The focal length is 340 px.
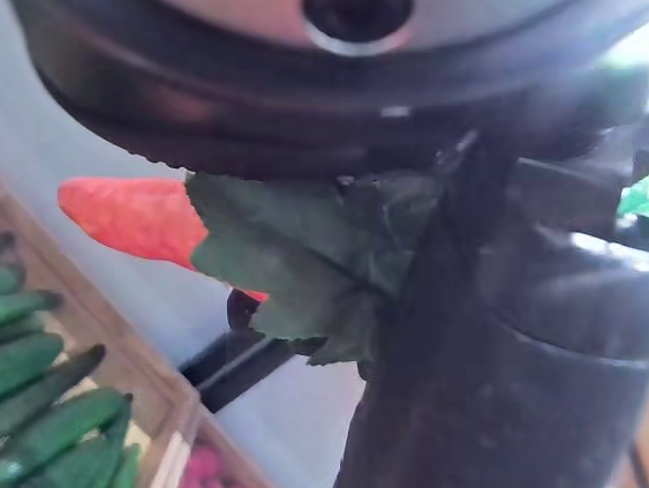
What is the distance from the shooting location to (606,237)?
1.92 inches

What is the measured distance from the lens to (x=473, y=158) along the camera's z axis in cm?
5.7

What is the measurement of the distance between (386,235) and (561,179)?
0.098 feet

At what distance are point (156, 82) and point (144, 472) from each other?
0.505 metres

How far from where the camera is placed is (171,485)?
1.378ft

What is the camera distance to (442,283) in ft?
0.185

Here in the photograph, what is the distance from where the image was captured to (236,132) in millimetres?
61

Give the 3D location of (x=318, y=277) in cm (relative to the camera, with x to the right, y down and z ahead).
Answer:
(-0.1, 0.7, 7.2)

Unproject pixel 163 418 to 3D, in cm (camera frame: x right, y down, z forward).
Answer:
(-23.3, 25.3, 51.1)

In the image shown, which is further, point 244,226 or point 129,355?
point 129,355

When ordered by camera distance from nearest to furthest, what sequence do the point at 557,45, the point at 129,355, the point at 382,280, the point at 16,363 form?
the point at 557,45, the point at 382,280, the point at 16,363, the point at 129,355

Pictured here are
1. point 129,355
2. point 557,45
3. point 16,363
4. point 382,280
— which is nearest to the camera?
point 557,45

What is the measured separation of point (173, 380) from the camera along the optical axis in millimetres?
561

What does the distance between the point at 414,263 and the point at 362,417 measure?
0.100 feet

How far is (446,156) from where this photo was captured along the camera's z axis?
0.197 feet

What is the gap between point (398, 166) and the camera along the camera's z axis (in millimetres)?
64

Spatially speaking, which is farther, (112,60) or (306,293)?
(306,293)

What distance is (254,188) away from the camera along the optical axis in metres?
0.072

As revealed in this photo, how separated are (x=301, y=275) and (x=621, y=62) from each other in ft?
0.205

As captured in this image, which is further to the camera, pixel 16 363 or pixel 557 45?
pixel 16 363

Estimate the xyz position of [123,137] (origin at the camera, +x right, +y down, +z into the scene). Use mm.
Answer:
(-36, -19, 67)

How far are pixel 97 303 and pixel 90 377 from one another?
0.114 m

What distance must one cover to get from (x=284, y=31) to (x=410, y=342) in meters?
0.051
